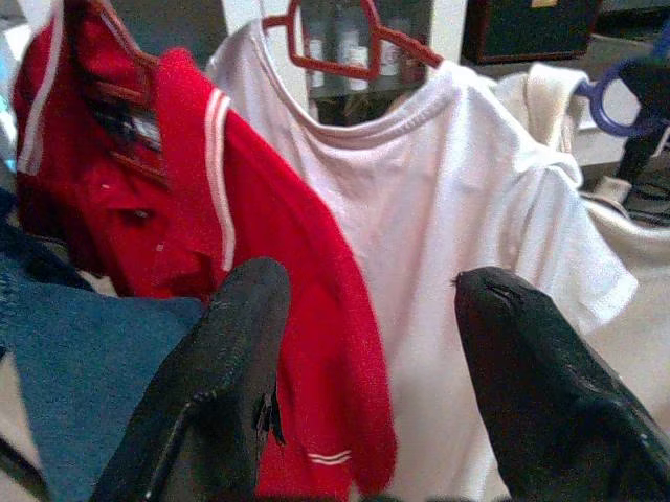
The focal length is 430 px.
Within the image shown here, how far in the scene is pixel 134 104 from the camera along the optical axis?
286mm

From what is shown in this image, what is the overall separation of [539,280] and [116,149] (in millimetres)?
313

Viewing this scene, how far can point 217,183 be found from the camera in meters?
0.238

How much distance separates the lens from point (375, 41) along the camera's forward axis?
0.925 feet

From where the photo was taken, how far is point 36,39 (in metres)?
0.276

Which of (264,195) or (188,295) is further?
(188,295)

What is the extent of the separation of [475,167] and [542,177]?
40 millimetres

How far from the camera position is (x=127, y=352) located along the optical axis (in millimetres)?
234

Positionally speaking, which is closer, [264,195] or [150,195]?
[264,195]

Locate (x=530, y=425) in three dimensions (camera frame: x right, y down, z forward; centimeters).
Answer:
(3.1, 2.8, 7.0)

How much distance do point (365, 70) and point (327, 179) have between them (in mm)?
85

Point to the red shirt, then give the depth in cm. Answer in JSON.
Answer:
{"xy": [135, 187], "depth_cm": 33.0}

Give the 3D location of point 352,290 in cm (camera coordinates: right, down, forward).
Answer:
(0.7, 2.1, 24.8)

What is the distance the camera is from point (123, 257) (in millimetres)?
362

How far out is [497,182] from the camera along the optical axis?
0.879 ft

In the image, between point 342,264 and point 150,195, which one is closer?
point 342,264

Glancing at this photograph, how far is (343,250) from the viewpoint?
241 mm

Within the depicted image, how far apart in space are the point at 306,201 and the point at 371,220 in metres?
0.109
